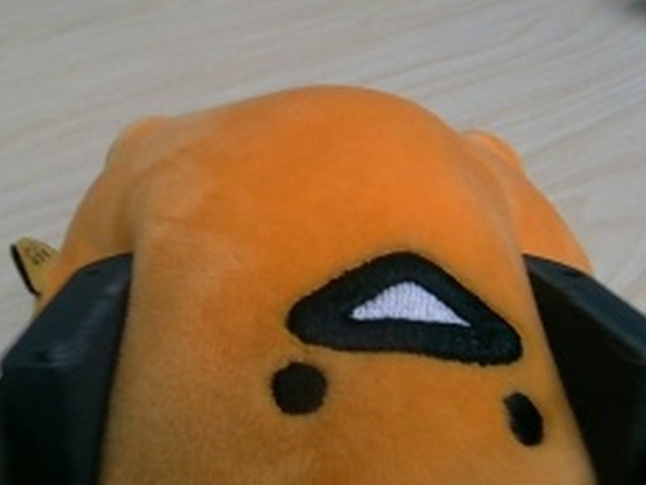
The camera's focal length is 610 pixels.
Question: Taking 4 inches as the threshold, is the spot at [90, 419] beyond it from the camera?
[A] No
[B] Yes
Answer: A

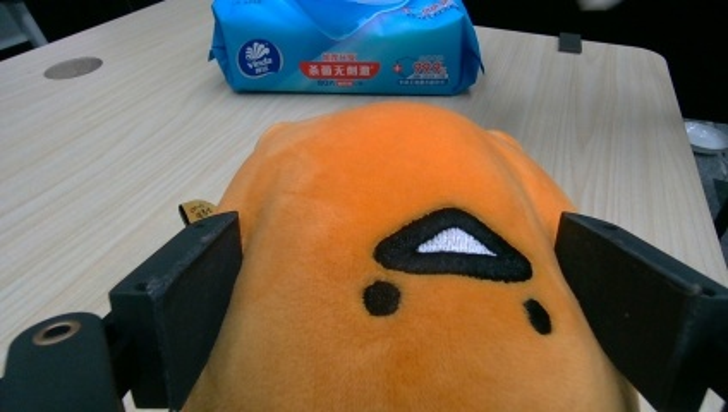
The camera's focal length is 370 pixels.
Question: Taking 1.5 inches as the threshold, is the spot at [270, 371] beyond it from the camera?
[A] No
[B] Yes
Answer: B

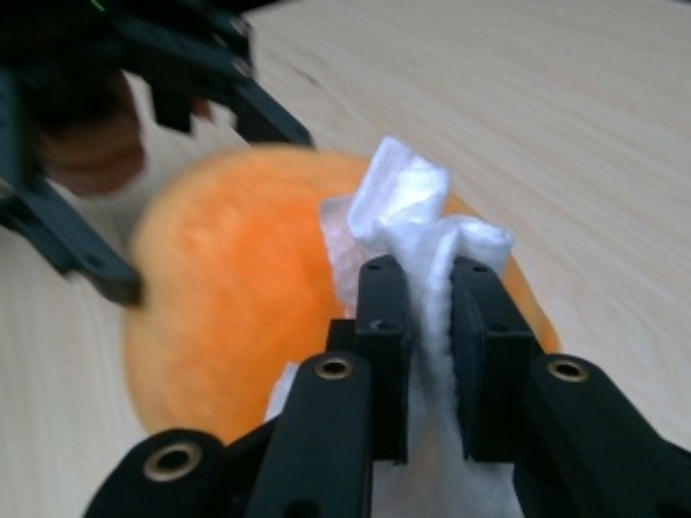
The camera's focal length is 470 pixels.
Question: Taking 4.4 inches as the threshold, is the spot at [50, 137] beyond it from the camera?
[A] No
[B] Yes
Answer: B

